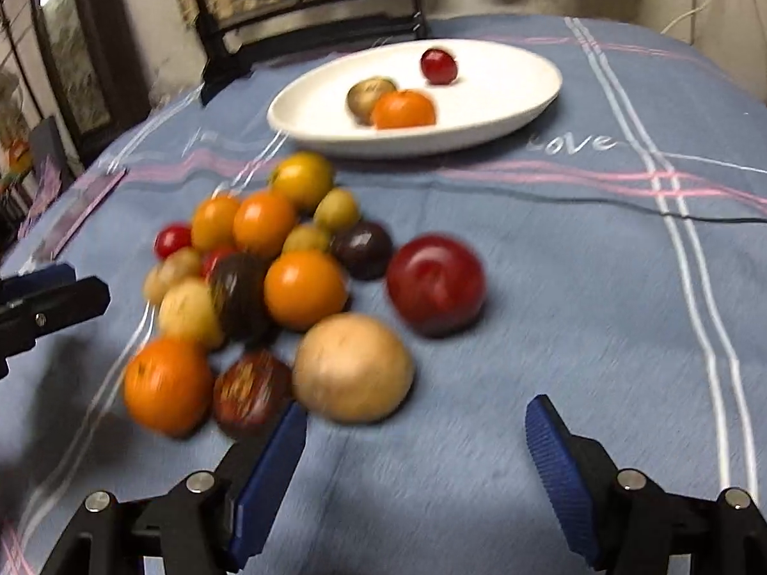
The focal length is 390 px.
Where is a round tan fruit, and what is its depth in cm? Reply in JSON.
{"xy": [354, 368], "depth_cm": 13.1}
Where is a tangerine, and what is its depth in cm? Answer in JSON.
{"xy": [304, 286], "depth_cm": 16.2}
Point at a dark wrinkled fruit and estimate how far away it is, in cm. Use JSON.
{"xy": [254, 387], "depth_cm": 14.0}
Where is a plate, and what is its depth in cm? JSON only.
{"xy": [503, 87], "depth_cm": 31.8}
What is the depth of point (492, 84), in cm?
32.7
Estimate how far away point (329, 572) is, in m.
0.109
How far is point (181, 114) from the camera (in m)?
0.466
